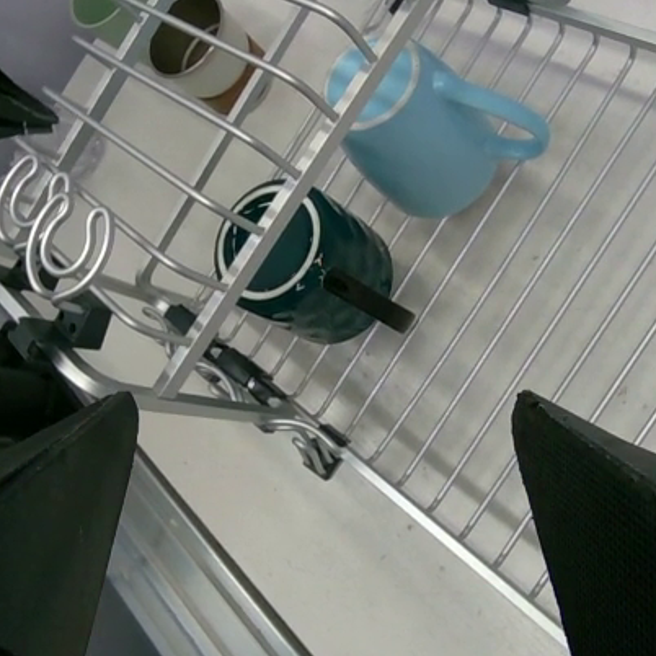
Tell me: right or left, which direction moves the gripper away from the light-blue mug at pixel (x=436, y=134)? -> left
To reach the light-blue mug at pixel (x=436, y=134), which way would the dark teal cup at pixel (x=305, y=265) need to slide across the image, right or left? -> right
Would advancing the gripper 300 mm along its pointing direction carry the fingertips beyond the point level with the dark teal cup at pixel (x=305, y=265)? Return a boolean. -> true
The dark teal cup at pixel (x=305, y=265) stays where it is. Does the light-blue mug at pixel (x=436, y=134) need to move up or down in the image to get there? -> down
